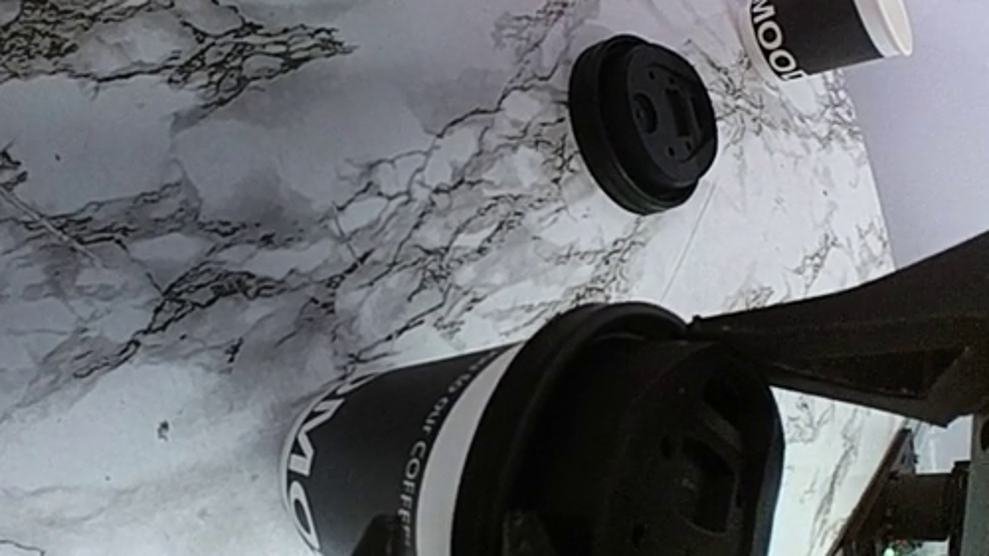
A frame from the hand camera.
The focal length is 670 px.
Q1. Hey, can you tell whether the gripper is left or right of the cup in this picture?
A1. left

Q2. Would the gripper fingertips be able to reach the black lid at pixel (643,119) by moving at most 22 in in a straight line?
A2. yes

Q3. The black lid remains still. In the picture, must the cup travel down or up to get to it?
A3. down

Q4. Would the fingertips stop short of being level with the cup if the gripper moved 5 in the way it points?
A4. yes

